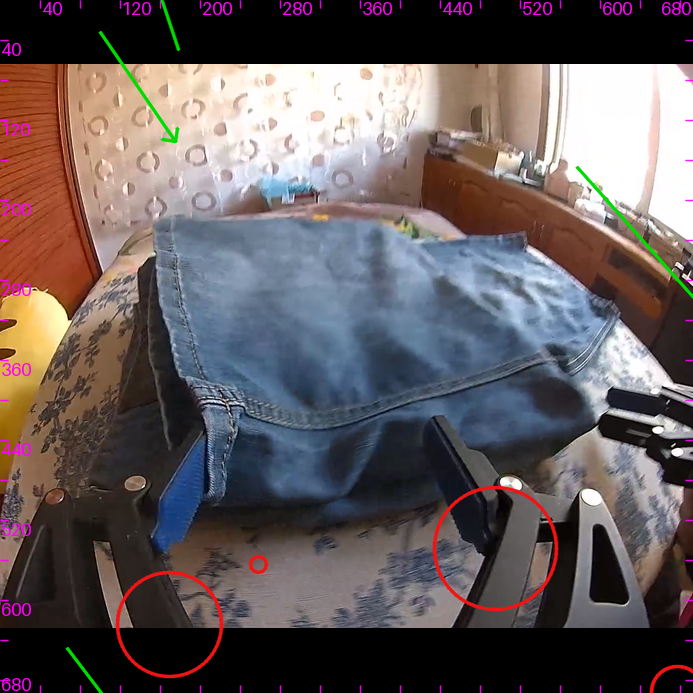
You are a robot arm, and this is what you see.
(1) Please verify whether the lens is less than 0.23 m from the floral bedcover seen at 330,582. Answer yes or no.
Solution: yes
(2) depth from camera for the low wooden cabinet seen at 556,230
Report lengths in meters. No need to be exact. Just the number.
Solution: 1.13
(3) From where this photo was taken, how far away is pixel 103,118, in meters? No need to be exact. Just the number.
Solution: 0.99
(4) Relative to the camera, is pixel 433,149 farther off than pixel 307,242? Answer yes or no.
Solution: yes
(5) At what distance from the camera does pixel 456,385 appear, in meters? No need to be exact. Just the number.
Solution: 0.17
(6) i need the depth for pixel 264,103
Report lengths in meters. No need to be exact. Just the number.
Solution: 1.35
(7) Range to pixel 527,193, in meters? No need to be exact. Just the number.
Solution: 1.22
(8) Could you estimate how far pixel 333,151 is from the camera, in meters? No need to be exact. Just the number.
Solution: 1.68
